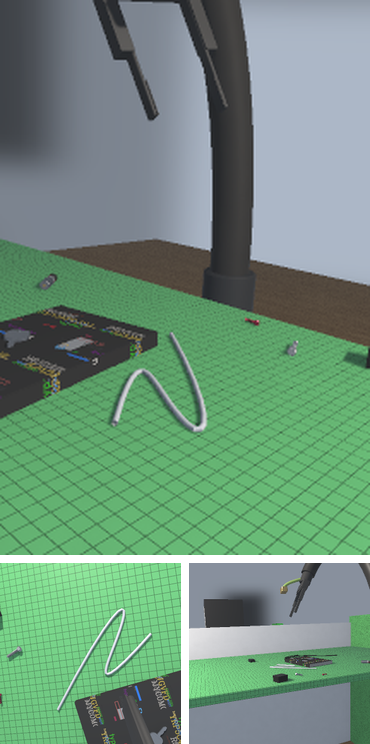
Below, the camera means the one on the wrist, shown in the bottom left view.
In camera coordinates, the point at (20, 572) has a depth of 14.2 in.
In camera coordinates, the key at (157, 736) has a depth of 12.7 in.
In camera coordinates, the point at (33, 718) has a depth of 14.2 in.
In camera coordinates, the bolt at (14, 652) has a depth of 14.0 in.
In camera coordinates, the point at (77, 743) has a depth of 14.0 in.
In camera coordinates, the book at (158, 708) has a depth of 12.8 in.
